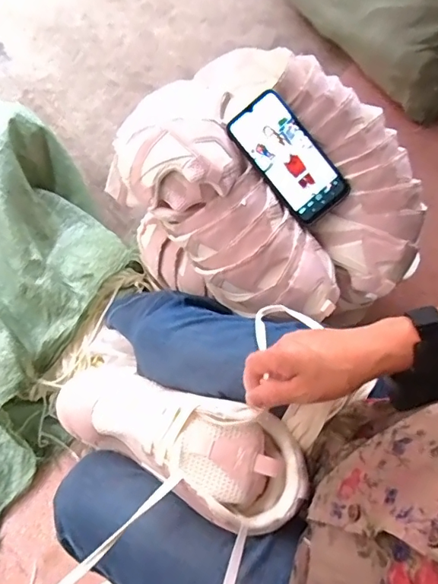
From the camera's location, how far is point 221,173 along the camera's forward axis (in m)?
0.539

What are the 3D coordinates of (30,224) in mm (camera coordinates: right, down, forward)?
(-340, -122, 829)

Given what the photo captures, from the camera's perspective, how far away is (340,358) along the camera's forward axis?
0.366 metres

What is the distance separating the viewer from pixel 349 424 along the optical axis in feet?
1.352

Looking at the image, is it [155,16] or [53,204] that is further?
[155,16]

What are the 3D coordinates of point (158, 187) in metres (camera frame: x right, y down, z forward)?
(-0.073, -0.126, 0.553)

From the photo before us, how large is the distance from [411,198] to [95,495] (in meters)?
0.515

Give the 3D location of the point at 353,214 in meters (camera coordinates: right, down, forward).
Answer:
(0.176, -0.101, 0.600)

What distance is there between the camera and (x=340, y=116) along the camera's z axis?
577 millimetres

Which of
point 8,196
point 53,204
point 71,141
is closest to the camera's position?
point 8,196

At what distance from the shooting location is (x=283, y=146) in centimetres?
57.9

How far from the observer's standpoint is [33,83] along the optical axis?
47.45 inches

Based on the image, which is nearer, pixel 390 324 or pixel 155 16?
pixel 390 324

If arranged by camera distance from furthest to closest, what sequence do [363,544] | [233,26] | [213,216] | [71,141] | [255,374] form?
[233,26] → [71,141] → [213,216] → [255,374] → [363,544]

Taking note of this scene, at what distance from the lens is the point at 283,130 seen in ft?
1.894

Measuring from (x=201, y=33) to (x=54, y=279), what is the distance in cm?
80.9

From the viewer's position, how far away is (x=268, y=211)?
1.845 ft

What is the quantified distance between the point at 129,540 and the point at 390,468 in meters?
0.232

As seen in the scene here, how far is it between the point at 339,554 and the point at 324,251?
0.367 meters

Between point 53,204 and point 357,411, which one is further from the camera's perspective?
point 53,204

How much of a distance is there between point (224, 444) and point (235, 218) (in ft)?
0.873

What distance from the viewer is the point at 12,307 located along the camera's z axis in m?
0.835

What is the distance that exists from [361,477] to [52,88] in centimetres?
125.2
